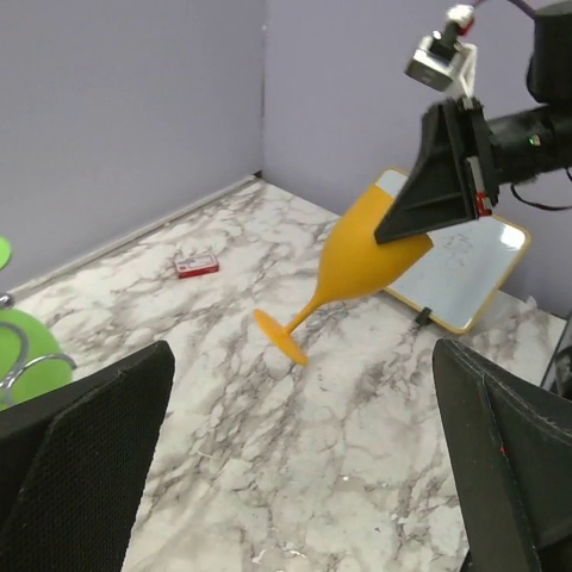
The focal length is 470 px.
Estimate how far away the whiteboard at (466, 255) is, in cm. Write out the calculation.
True span ≈ 19.7 cm
Opposite edges: (428, 308), (494, 216)
Apparent span = sqrt((494 - 428)^2 + (308 - 216)^2) = 113 px
Depth = focal length * true span / apparent span = 470 * 19.7 / 113 = 81.9 cm
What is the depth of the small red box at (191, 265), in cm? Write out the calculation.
True span ≈ 7.0 cm
Opposite edges: (176, 269), (217, 261)
Apparent span = sqrt((217 - 176)^2 + (269 - 261)^2) = 42 px
Depth = focal length * true span / apparent span = 470 * 7.0 / 42 = 78.3 cm
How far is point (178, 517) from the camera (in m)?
0.493
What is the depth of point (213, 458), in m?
0.549
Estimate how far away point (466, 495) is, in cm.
11.8
